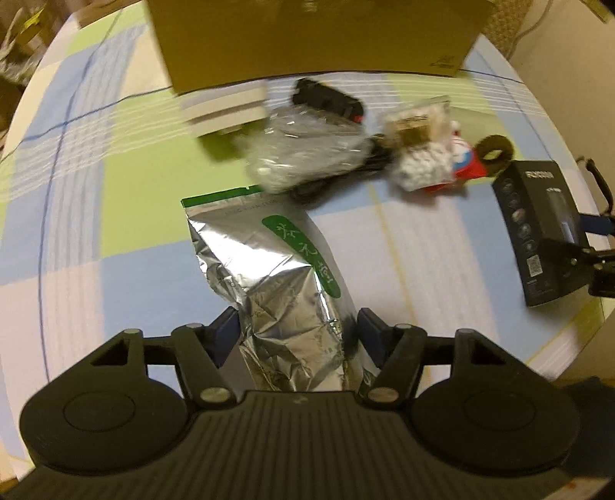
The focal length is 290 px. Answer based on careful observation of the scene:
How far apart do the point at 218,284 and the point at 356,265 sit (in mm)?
100

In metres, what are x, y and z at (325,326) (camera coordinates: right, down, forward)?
(0.011, 0.037, 0.124)

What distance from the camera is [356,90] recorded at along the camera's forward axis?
0.255m

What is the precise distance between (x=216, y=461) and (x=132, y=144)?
25.2 centimetres

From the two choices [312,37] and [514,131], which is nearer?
[312,37]

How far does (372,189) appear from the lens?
0.217 metres

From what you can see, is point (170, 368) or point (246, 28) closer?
point (170, 368)

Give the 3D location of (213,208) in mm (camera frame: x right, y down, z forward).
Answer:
(-47, -19, 148)

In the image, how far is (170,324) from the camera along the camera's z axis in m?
0.171

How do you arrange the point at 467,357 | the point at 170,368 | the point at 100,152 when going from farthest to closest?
1. the point at 100,152
2. the point at 170,368
3. the point at 467,357

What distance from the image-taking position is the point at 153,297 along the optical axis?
17.5cm

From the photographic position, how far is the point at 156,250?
186mm

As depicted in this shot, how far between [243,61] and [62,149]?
204 mm

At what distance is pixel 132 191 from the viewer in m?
0.198

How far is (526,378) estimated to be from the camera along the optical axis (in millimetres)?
53

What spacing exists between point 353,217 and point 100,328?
0.204 m

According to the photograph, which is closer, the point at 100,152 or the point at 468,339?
the point at 468,339

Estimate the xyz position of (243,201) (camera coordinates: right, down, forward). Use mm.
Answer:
(-31, -23, 154)

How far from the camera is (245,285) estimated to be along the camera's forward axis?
132 mm

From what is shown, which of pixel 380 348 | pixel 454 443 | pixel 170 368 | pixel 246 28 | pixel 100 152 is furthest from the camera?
pixel 100 152

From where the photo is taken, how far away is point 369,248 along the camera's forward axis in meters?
0.202

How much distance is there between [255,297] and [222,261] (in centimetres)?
2.4

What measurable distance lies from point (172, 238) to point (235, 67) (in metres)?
0.164
